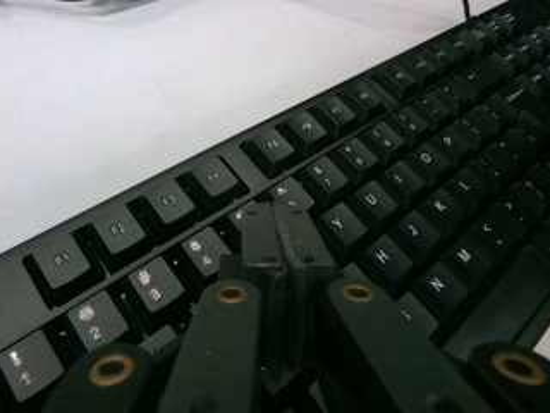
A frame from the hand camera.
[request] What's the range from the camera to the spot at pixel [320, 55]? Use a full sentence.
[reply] The estimated depth of the spot at pixel [320, 55] from the camera is 223mm.
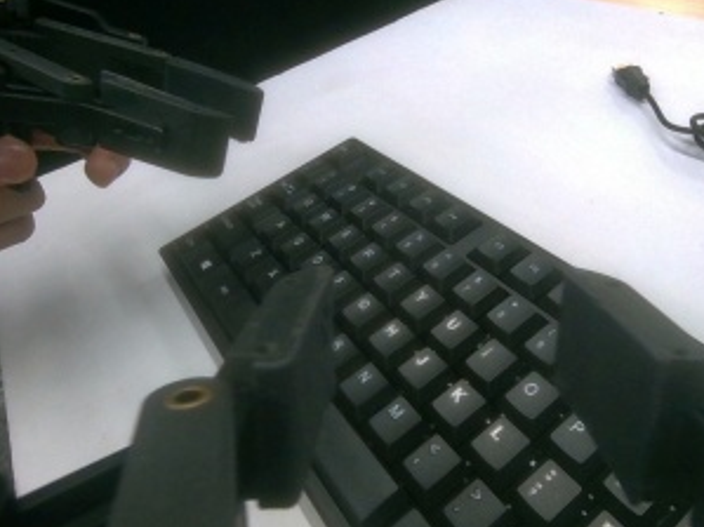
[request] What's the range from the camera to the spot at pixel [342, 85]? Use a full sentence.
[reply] The estimated depth of the spot at pixel [342, 85] from the camera is 407mm.
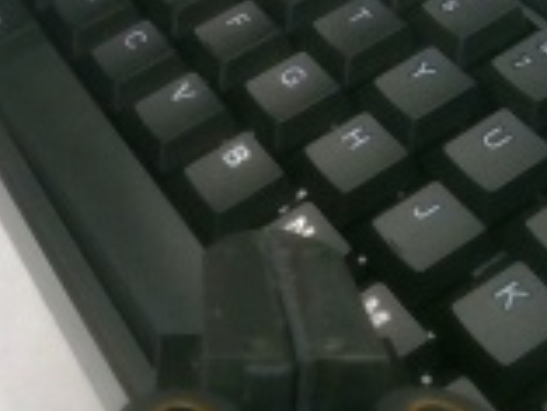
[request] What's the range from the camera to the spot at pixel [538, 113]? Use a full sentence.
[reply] The estimated depth of the spot at pixel [538, 113] from the camera is 137mm.
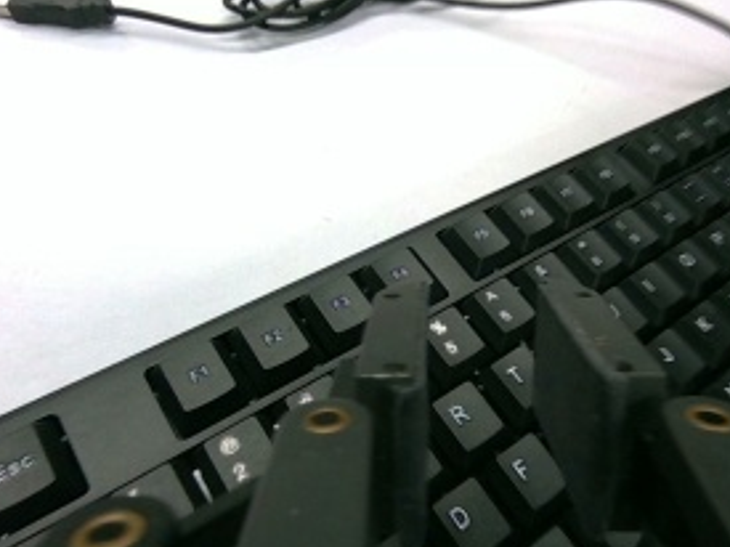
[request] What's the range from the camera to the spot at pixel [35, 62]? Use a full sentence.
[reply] The estimated depth of the spot at pixel [35, 62] from the camera is 226mm.
